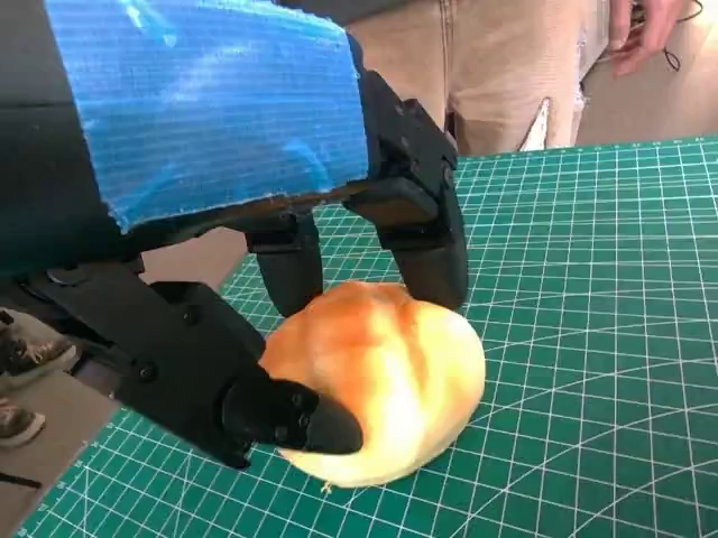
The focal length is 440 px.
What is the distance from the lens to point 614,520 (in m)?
0.120

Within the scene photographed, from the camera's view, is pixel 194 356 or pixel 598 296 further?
pixel 598 296

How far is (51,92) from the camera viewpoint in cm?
5.1

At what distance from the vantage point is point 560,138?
518mm

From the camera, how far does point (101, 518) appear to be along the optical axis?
0.172m

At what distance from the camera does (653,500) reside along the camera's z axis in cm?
12.0

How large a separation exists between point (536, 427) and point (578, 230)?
0.106m

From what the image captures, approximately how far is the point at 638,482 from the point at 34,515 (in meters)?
0.227

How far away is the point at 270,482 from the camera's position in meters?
0.162

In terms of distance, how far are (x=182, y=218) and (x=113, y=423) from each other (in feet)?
0.633

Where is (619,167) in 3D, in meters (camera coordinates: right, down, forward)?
(0.141, -0.056, 0.234)

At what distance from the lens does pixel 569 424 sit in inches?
5.62

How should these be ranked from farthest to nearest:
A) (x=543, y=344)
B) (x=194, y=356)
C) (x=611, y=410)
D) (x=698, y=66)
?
(x=698, y=66) → (x=543, y=344) → (x=611, y=410) → (x=194, y=356)

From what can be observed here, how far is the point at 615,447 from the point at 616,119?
1611 millimetres

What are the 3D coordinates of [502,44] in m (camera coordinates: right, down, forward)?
(0.144, -0.227, 0.435)

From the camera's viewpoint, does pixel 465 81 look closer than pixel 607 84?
Yes

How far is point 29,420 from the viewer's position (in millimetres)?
1363

